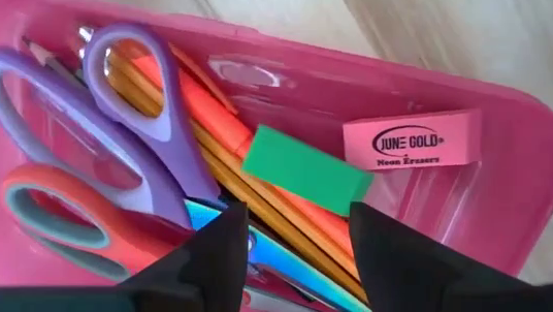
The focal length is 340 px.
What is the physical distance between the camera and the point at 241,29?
0.131m

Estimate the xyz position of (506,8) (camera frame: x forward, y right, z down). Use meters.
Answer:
(0.118, 0.080, -0.051)

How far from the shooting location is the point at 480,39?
12.2 cm

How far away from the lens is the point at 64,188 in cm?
12.5

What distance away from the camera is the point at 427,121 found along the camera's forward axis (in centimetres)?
12.3

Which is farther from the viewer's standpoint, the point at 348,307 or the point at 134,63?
the point at 348,307

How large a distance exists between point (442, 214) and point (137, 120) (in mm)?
126

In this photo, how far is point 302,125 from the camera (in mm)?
139

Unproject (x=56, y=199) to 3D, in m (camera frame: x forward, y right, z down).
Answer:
(0.133, -0.090, 0.018)

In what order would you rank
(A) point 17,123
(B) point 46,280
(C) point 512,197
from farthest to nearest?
(B) point 46,280
(A) point 17,123
(C) point 512,197

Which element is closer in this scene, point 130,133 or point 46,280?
point 130,133

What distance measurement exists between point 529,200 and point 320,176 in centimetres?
6.6

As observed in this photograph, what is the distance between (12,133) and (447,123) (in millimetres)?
168

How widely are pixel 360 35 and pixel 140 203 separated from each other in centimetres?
10.9

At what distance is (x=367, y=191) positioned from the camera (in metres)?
0.143

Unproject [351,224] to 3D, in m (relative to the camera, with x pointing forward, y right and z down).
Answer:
(0.105, 0.023, 0.022)

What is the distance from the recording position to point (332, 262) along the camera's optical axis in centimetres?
14.3

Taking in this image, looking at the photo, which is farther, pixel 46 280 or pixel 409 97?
pixel 46 280

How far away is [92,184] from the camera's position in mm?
133

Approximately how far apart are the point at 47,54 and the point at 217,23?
7.2cm

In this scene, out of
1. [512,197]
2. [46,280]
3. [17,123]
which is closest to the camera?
[512,197]

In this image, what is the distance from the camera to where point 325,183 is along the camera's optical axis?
0.128 meters
